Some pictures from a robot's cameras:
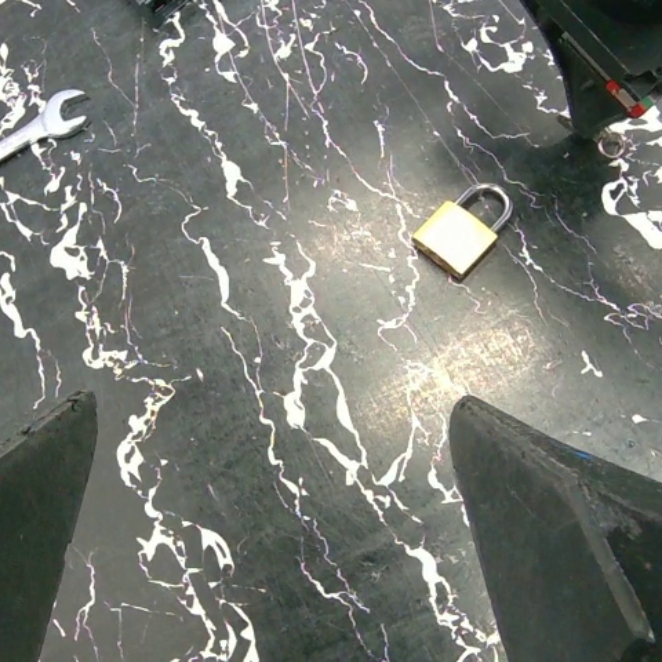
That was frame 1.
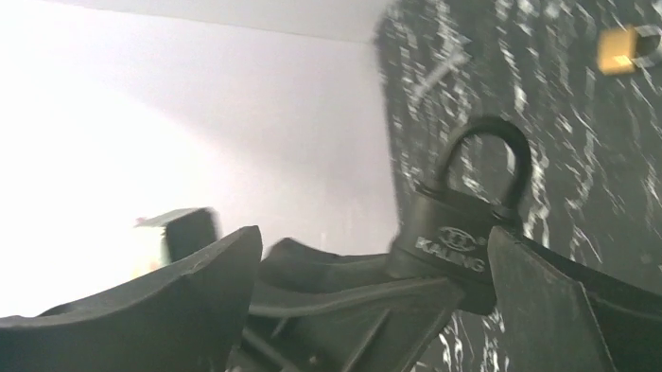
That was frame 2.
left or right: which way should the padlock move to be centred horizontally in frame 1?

left

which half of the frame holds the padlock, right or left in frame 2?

right

